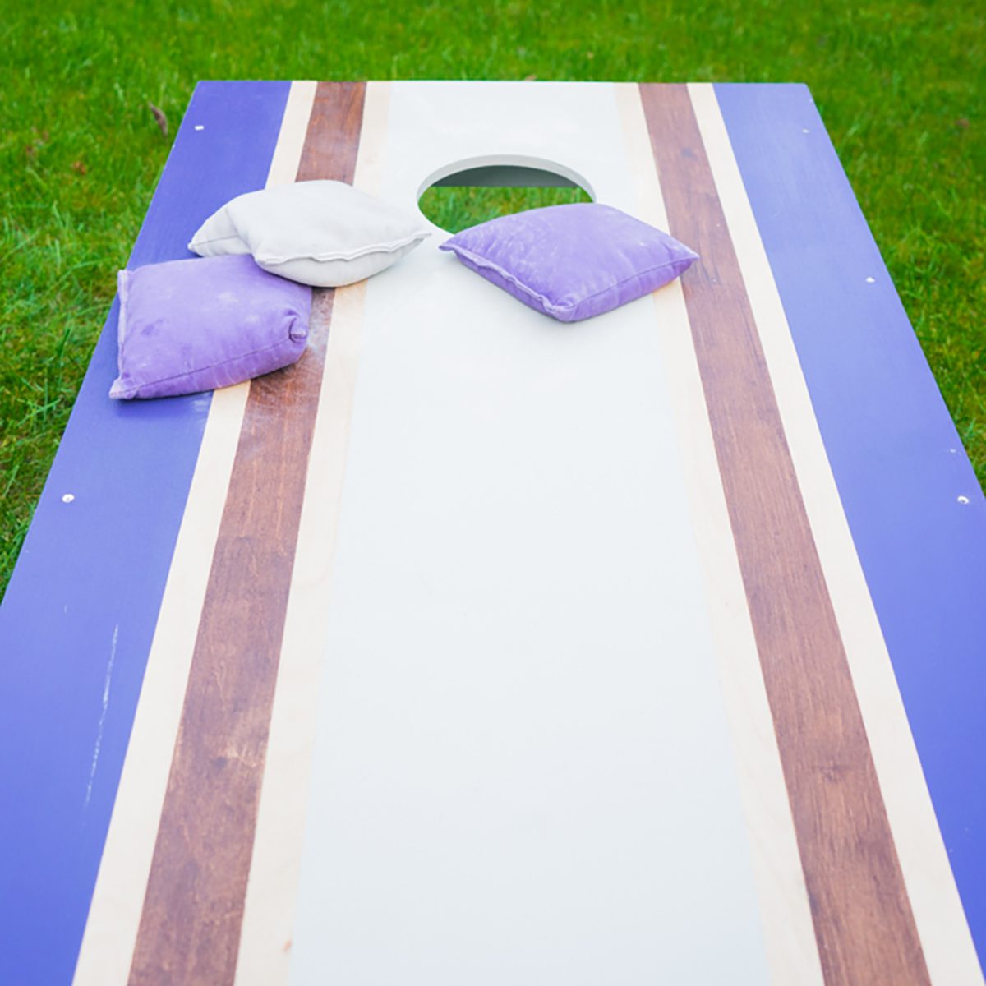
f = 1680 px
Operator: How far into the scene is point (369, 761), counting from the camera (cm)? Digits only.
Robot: 98.2
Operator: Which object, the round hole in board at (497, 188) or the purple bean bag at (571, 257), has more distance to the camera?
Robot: round hole in board
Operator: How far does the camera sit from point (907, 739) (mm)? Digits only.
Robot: 996
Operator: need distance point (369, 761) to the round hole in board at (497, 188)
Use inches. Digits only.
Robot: 34.6
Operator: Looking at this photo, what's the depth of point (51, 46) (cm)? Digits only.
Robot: 186.3
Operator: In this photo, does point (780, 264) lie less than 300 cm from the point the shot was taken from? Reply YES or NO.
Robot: YES.
